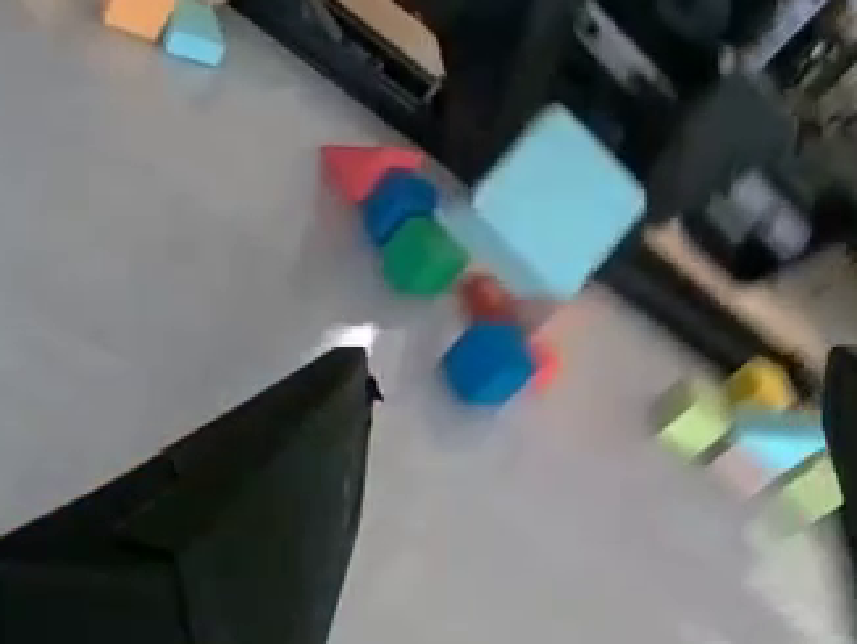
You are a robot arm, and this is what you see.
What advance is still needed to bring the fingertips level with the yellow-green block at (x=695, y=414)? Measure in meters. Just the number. 0.340
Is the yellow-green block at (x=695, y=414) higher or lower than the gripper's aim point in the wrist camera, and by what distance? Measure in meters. down 0.211
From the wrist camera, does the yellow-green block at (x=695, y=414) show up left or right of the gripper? right
